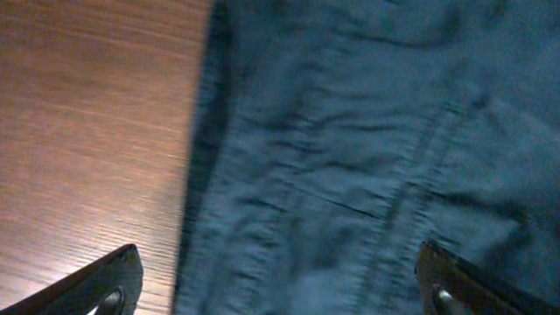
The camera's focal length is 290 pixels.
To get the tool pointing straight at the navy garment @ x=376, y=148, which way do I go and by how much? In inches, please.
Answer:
2.3 right / 0.1 up
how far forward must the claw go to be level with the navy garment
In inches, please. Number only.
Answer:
3.3
